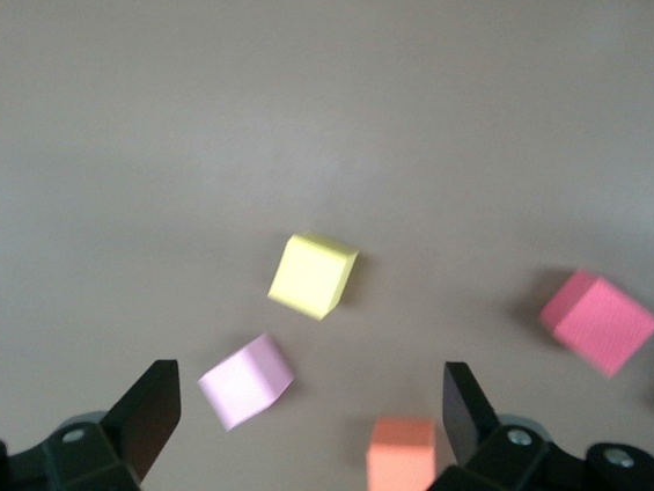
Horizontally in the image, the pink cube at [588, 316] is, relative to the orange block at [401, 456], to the right.
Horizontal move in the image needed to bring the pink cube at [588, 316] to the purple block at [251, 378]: left.
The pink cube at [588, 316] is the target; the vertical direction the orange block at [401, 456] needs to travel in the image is up.
